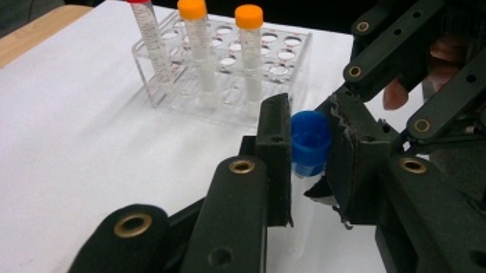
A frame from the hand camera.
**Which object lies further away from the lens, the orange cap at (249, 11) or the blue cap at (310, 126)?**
The orange cap

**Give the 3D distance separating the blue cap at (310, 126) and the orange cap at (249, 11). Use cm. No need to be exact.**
16 cm

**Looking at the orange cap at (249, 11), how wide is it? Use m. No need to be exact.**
0.02 m

